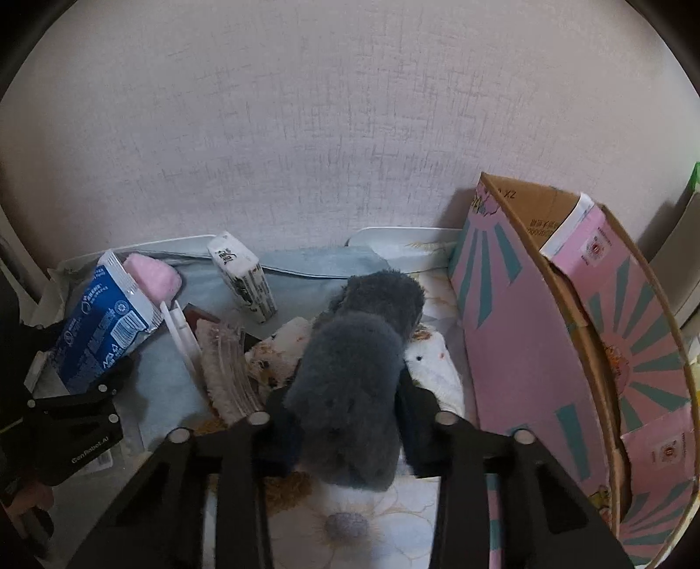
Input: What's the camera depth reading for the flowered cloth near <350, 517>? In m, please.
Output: 0.13
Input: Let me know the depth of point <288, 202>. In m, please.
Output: 0.19
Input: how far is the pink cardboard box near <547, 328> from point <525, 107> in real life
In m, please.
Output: 0.15
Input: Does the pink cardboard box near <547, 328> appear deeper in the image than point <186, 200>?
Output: No.
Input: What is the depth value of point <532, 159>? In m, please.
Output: 0.16
